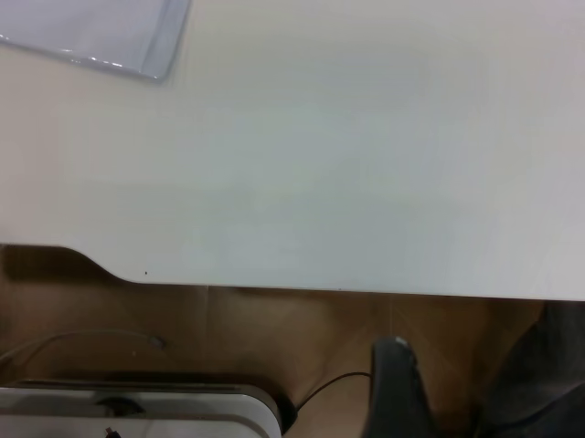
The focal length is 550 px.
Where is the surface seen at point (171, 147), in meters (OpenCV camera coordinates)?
(-0.090, -0.060, 0.434)

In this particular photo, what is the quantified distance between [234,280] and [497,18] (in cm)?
29.1

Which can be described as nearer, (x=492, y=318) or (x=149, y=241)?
(x=149, y=241)

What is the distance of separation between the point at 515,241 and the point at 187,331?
966 mm

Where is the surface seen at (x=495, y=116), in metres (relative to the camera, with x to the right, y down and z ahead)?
(0.162, -0.084, 0.436)

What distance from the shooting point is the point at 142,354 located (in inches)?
50.05

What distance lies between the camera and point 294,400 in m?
1.281

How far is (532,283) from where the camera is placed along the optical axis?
428mm

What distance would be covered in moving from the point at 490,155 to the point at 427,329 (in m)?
0.929

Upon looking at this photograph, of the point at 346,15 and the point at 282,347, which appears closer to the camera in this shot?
the point at 346,15

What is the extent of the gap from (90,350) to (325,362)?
53.4 cm

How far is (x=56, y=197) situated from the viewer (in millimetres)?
430

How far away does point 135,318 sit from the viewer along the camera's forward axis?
1.272m

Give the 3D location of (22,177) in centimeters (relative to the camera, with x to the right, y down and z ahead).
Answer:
(-20.4, -3.6, 43.1)

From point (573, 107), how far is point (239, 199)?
27.0cm

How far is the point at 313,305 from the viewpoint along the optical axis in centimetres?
128.4

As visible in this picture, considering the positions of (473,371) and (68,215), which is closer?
(68,215)

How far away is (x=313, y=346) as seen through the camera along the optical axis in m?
1.284

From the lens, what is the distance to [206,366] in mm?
1276

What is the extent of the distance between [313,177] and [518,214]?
161 millimetres

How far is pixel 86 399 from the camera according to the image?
95.3 cm
